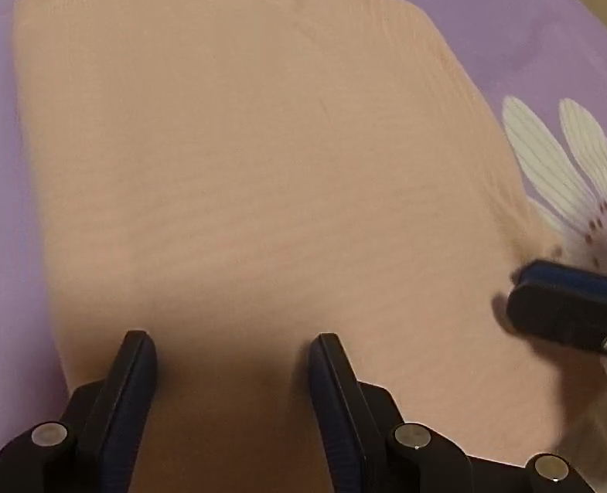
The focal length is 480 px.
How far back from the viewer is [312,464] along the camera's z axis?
0.384 ft

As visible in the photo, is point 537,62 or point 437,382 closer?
point 437,382

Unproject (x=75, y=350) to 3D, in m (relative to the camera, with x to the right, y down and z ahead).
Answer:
(-0.059, 0.028, 0.113)

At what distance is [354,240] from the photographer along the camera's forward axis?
0.146 metres

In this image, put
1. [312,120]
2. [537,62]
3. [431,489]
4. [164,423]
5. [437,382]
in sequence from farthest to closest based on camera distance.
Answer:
[537,62]
[312,120]
[437,382]
[164,423]
[431,489]

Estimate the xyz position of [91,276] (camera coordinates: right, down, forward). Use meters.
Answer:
(-0.057, 0.009, 0.120)

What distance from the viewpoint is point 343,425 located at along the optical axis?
0.087m

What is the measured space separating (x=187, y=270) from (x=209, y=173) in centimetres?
3.2

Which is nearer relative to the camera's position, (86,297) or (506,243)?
(86,297)

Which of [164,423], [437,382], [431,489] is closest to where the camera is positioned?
[431,489]

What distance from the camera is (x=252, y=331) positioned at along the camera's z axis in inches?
4.96

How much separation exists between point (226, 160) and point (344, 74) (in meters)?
0.069

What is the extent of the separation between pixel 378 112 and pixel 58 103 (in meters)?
0.116

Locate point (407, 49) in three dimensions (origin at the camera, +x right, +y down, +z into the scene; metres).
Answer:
(0.051, -0.091, 0.208)

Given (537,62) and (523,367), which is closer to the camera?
(523,367)

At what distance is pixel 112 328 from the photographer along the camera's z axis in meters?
0.116

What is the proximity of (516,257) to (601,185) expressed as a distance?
0.482 ft

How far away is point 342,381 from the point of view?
0.326ft

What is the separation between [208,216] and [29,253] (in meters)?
0.063

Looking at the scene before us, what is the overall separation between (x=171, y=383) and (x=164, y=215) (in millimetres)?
47

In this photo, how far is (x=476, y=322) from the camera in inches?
5.99

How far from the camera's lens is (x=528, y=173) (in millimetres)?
240

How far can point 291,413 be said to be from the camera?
12.1 cm
